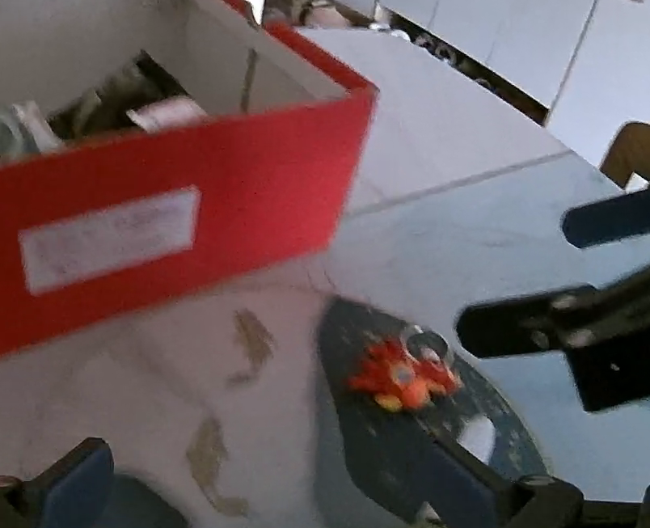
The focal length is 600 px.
depth at the red cardboard box at x=83, y=248	24.3 centimetres.
depth at the spot at pixel x=156, y=294	29.6 centimetres.
depth at the spot at pixel x=73, y=440	23.7 centimetres.
depth at the spot at pixel x=335, y=44	61.6 centimetres.
depth at the spot at pixel x=634, y=399	13.0 centimetres.
depth at the spot at pixel x=304, y=333	31.4 centimetres.
lens-to-spot at pixel x=130, y=445 distance	24.3 centimetres.
the spot at pixel x=572, y=297 z-depth	16.3 centimetres.
